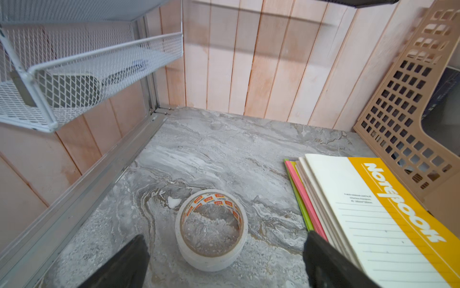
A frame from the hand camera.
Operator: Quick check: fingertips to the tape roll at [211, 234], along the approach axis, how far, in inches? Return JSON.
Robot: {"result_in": 3}
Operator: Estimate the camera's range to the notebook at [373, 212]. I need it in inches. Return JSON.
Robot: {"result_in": 9}
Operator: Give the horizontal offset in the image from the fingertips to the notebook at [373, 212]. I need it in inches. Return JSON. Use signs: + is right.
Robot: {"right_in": 8}
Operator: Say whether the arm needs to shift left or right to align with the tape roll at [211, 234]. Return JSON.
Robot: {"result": "left"}
